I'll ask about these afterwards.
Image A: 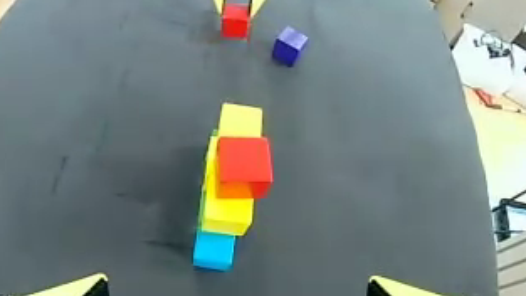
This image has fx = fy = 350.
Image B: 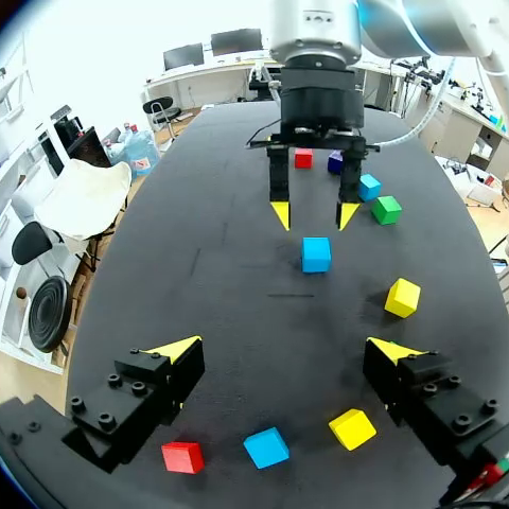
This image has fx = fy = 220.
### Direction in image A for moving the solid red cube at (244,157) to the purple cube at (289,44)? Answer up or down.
up

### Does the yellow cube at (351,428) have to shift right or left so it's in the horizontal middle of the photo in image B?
left

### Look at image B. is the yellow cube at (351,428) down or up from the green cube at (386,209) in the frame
down

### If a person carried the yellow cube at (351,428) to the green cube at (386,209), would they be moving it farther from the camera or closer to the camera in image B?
farther

